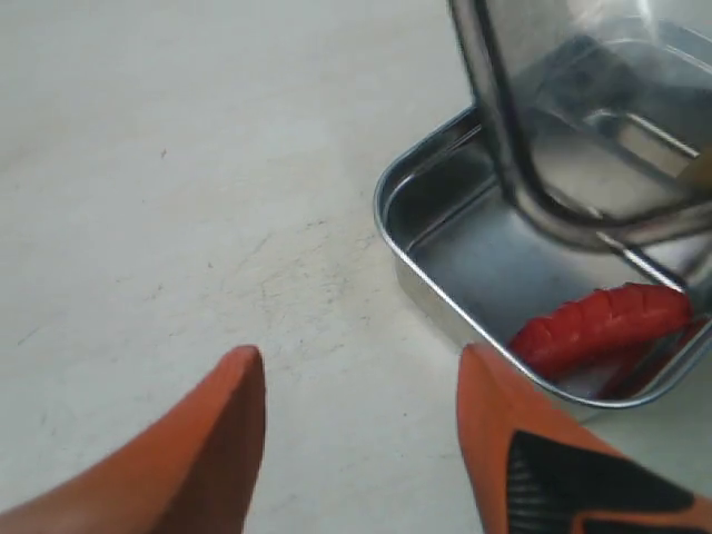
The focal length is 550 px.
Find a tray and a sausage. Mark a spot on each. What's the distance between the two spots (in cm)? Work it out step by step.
Tray: at (389, 200), depth ≈ 26.9 cm
Sausage: at (601, 325), depth ≈ 24.7 cm
Offset across the image ≈ 11.0 cm
Depth offset = 26.9 − 24.7 = 2.2 cm
Distance = √(offset across the image² + depth offset²) = √(11.0² + 2.2²) = 11.2 cm
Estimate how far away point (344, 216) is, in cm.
33.2
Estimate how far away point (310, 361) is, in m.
0.281
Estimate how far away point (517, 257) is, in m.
0.305
